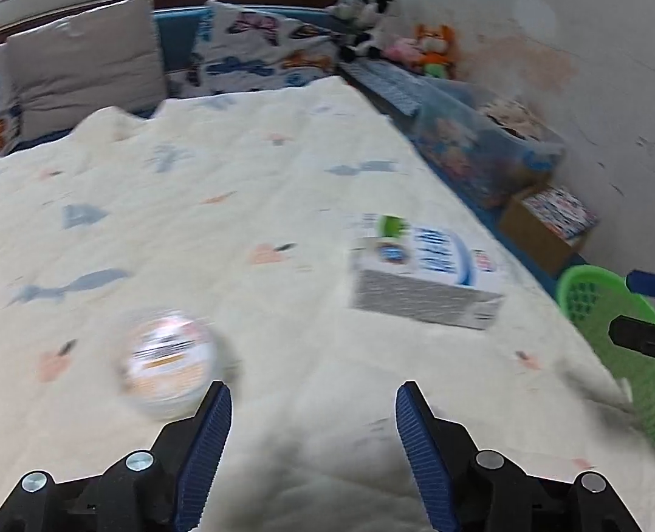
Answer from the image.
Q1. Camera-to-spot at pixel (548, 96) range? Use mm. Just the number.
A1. 948

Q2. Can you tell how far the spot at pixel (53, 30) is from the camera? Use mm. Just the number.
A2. 888

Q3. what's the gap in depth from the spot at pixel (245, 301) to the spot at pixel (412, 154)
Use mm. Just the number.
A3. 199

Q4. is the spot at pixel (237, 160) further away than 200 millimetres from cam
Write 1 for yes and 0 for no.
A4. 1

